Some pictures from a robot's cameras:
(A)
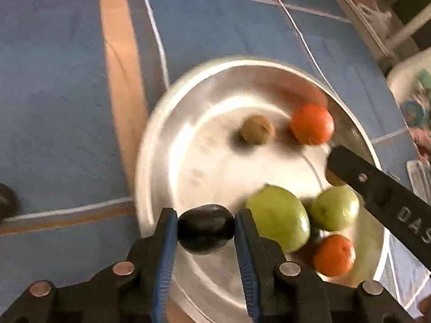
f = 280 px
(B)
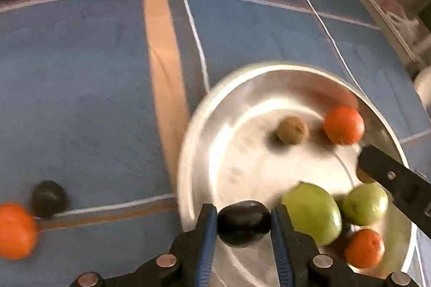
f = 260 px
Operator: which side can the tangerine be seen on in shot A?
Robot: right
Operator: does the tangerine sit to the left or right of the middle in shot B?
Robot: right
